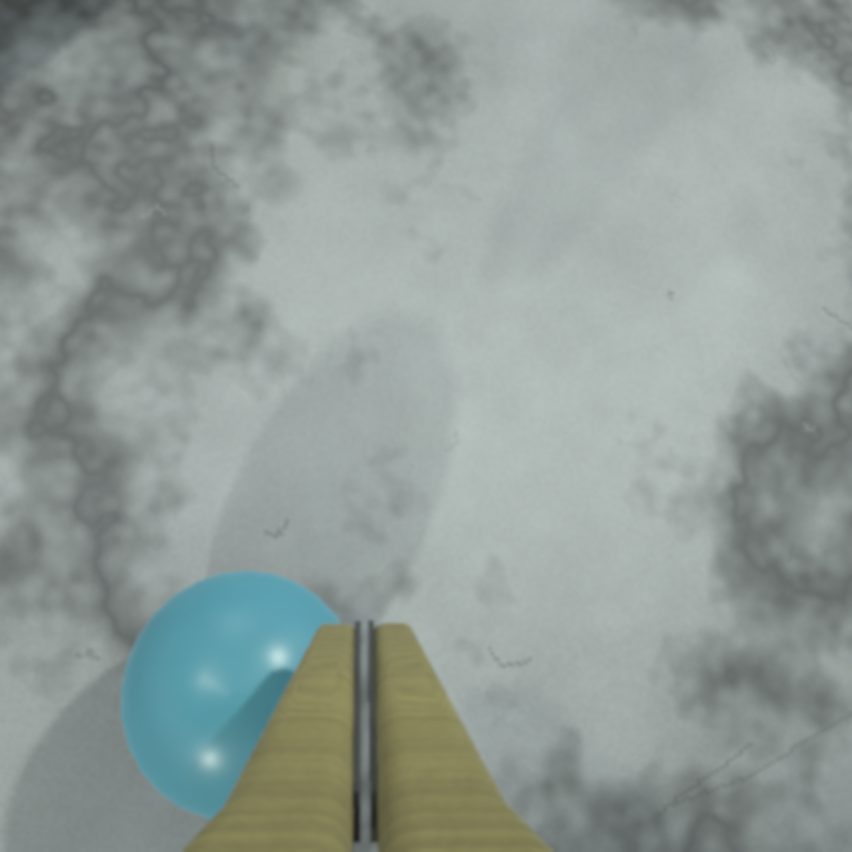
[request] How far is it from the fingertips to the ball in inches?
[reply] It measures 0.9 inches.
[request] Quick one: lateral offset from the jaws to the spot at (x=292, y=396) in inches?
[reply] Probably 0.6 inches left.
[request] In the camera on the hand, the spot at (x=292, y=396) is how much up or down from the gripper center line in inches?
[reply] Go 0.8 inches up.
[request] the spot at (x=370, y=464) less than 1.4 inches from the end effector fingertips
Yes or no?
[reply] no
